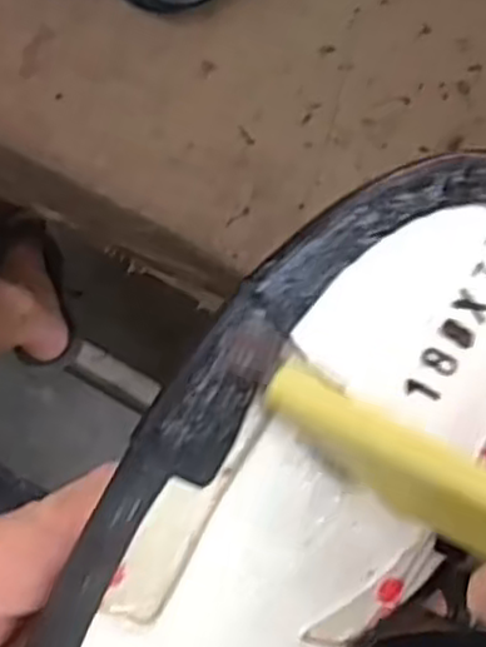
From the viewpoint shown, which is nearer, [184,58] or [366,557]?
[366,557]

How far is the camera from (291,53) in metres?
0.46

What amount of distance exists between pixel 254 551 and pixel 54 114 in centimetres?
32.9

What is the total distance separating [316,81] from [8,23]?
0.17 m

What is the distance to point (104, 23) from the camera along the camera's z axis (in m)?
0.46

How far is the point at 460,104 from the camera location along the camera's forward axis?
47.0 cm

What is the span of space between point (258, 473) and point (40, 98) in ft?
1.11

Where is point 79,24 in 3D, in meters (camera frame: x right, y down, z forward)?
(-0.092, -0.168, 0.456)

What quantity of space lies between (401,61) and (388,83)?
0.02m

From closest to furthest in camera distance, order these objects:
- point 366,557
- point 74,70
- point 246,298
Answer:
point 246,298, point 366,557, point 74,70

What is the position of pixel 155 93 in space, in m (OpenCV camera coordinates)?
(-0.047, -0.125, 0.448)

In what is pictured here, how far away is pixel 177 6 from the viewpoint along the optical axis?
45.2 centimetres

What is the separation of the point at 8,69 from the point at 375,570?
1.173 ft

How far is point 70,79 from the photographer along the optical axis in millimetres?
445

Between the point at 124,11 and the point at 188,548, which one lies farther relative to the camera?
the point at 124,11

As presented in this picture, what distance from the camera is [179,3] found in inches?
17.70

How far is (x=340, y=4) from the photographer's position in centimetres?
47.7

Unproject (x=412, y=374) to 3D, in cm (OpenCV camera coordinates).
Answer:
(3.2, 0.9, 16.5)

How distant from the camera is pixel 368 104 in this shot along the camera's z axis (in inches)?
18.24

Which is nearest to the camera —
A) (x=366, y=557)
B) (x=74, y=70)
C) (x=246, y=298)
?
(x=246, y=298)

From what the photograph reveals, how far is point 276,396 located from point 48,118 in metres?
0.34

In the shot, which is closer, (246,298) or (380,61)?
(246,298)

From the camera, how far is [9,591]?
6.52 inches
